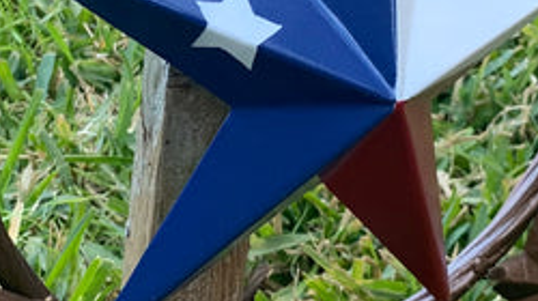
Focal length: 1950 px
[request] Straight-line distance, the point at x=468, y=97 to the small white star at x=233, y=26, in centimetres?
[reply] I'd say 56.9 centimetres.
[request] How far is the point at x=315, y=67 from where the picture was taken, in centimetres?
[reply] Depth: 97.5 centimetres.
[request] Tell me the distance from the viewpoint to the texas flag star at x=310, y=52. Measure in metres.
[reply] Approximately 0.983 metres.
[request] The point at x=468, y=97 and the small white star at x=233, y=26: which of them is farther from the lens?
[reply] The point at x=468, y=97 is deeper.
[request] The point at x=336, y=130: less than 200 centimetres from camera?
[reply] Yep
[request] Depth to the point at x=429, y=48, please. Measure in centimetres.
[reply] Roughly 100.7 centimetres from the viewpoint.
